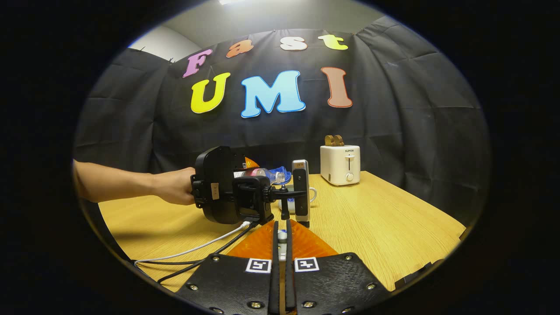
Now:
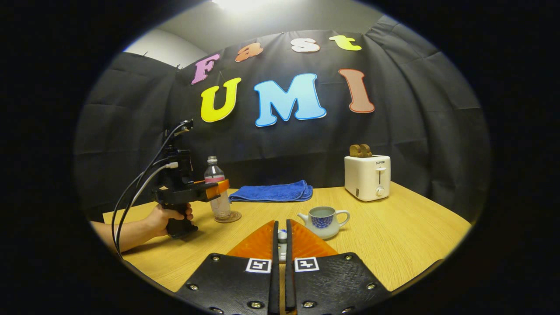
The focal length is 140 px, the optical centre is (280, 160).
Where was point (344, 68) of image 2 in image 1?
[327, 66]
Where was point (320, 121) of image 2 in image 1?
[299, 114]
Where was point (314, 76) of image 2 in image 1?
[297, 73]
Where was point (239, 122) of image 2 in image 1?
[225, 113]
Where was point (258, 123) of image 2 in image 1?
[243, 114]
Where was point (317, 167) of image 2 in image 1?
[295, 155]
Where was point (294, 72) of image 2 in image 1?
[279, 69]
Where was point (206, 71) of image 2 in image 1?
[198, 65]
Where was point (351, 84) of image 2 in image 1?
[331, 81]
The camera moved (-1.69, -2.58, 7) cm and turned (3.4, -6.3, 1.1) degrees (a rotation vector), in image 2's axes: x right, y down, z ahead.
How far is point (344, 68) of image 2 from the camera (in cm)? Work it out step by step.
Same point in image 1: (327, 66)
Lens distortion: too large to triangulate
Depth: about 55.7 cm
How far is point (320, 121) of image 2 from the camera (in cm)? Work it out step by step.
Same point in image 1: (299, 114)
Lens distortion: too large to triangulate
Depth: about 60.1 cm
